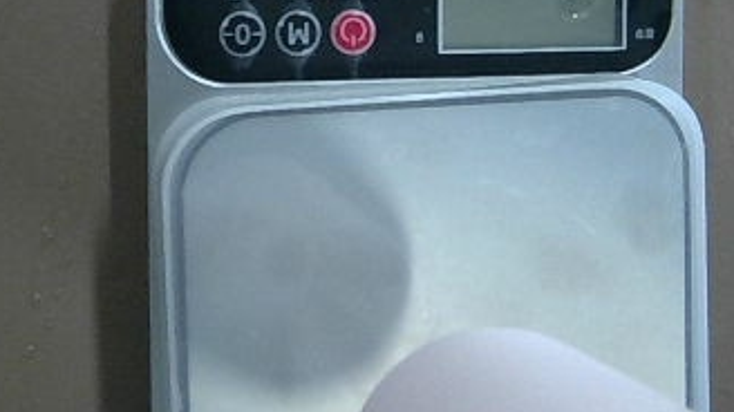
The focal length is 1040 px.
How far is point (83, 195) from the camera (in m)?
0.28
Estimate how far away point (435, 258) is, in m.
0.26
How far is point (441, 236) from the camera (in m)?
0.26
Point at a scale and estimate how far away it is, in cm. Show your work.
Location: (421, 133)
Edges: (152, 249), (703, 242)
Size in pixels = √((703 − 152)² + (249 − 242)²) = 551 px
True size ≈ 14.5 cm
Distance from the camera = focal length × true size ÷ size in pixels = 1040 × 14.5 ÷ 551 = 27.4 cm
